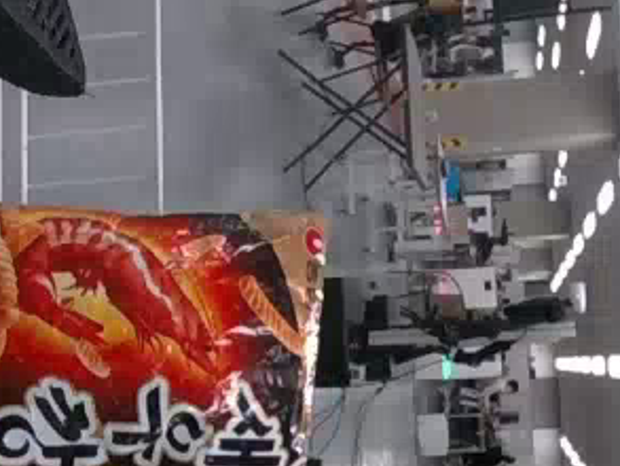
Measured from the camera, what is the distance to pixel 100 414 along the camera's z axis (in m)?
0.365

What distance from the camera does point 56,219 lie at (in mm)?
386

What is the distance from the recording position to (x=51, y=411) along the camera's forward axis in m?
0.363

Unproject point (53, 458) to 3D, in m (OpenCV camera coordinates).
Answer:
(-0.107, 0.096, 0.361)

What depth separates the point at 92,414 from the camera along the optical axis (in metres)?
0.365

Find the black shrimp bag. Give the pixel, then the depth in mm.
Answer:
(94,354), 370 mm

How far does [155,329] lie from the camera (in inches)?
14.87

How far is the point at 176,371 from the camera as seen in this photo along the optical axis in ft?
1.231

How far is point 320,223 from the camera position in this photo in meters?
0.433

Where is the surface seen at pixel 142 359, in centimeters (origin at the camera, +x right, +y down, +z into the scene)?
(-7.2, 5.6, 37.3)

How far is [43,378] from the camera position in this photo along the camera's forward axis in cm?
36.6
